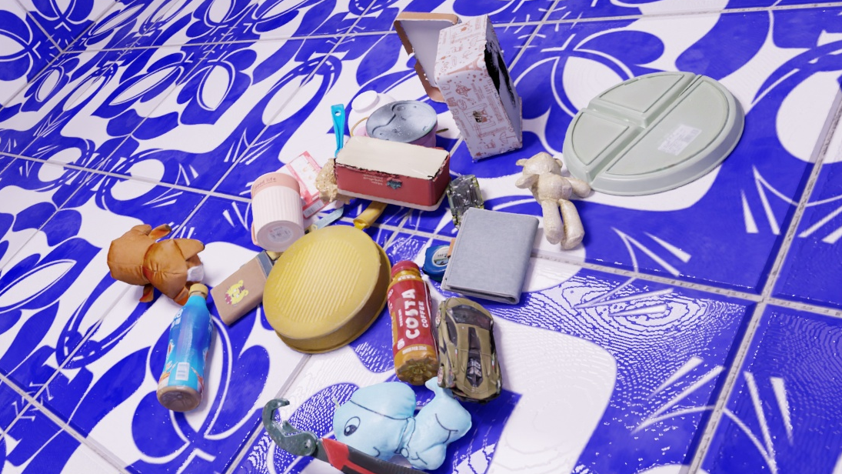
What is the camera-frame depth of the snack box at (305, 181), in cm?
125.0
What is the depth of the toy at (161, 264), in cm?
122.3
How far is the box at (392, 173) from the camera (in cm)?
107.1
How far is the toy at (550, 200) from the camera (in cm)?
92.8
